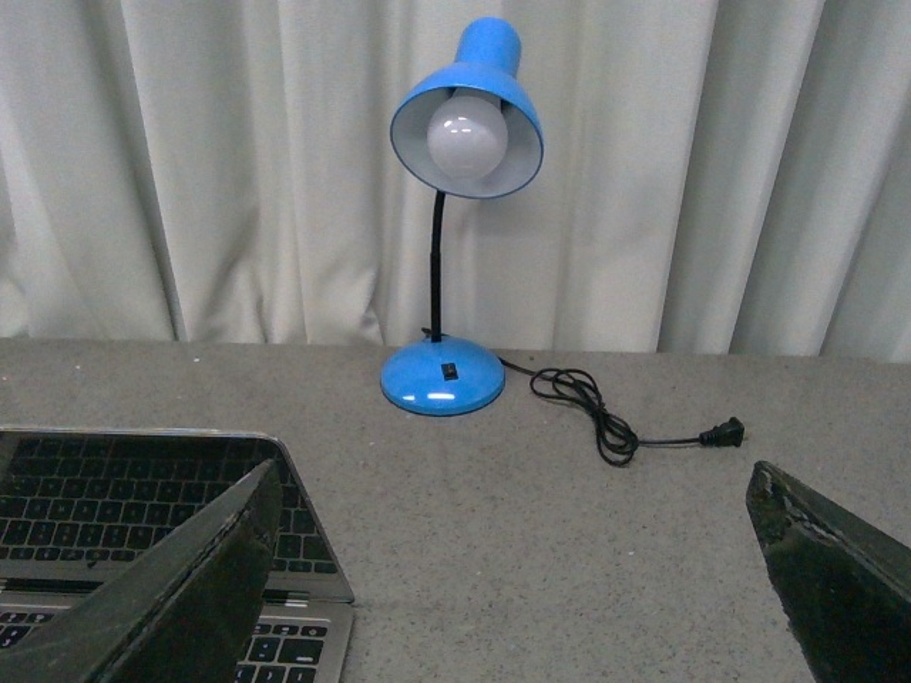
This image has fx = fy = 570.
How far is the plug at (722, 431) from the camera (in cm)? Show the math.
Real span ≈ 3.6 cm
Edge pixels: (705, 431), (743, 431)
Span in pixels = 743 - 705 = 38 px
Depth = focal length * real span / span in pixels = 570 * 3.6 / 38 = 54.0 cm
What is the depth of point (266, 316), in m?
0.718
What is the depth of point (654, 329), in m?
0.684
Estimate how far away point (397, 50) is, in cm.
55.8
